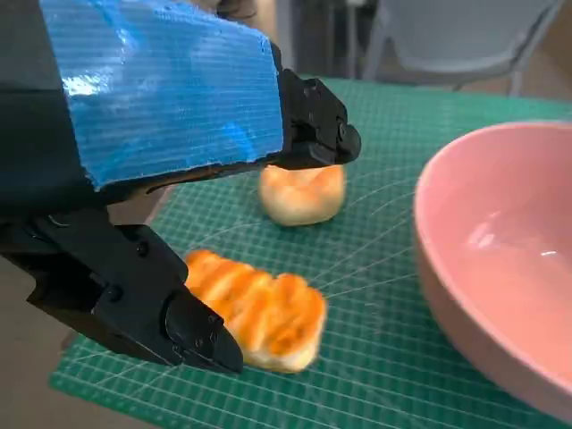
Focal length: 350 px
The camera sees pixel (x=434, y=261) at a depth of 181 millimetres.
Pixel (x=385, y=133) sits 393 millimetres from the camera.
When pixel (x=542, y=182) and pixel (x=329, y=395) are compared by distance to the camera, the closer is pixel (x=329, y=395).
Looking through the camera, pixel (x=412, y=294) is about 267 millimetres away.
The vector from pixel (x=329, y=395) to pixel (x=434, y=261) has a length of 113 millimetres.
